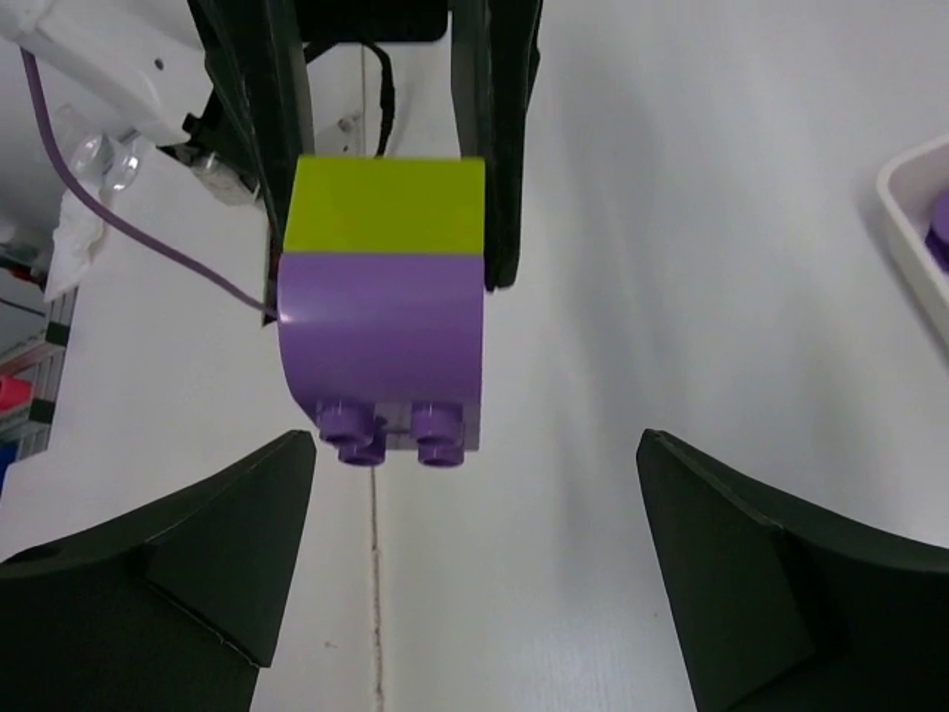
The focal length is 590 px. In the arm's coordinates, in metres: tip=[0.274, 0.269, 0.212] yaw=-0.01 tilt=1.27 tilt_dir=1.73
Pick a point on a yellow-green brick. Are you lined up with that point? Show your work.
Yellow-green brick: at (390, 206)
Where the gripper would land if it went straight down: (474, 448)
Offset right in the image ≈ 0.023 m, ignoring height (the point only appears left of the landing spot because of the viewpoint)
Offset up in the image ≈ 0.023 m
Image right, in the arm's axes = (cos(yaw), sin(yaw)) = (cos(-0.01), sin(-0.01)) = (1.000, -0.010)
Image up, in the arm's axes = (-sin(yaw), cos(yaw)) = (0.010, 1.000)
Move = offset right × image right + offset up × image up = 0.023 × (1.000, -0.010) + 0.023 × (0.010, 1.000) = (0.023, 0.023) m
Goal = tip + move = (0.274, 0.269) + (0.023, 0.023) = (0.297, 0.292) m
Distance to move = √(0.023² + 0.023²) = 0.033 m
Lined up (within 0.02 m)? 0.033 ≥ 0.02, so no
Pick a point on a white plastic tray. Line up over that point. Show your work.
White plastic tray: at (914, 178)
Where the gripper would land if it went straight down: (474, 448)
Offset right in the image ≈ 0.147 m
Offset up in the image ≈ 0.151 m
Image right, in the arm's axes = (cos(yaw), sin(yaw)) = (cos(-0.01), sin(-0.01)) = (1.000, -0.010)
Image up, in the arm's axes = (-sin(yaw), cos(yaw)) = (0.010, 1.000)
Move = offset right × image right + offset up × image up = 0.147 × (1.000, -0.010) + 0.151 × (0.010, 1.000) = (0.149, 0.150) m
Goal = tip + move = (0.274, 0.269) + (0.149, 0.150) = (0.423, 0.419) m
Distance to move = √(0.149² + 0.150²) = 0.211 m
Lined up already (within 0.02 m)? 0.211 ≥ 0.02, so no
